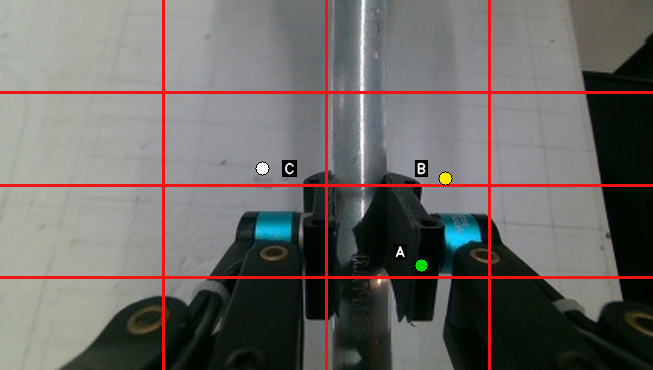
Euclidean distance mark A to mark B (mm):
97
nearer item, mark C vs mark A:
mark A
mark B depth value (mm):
156
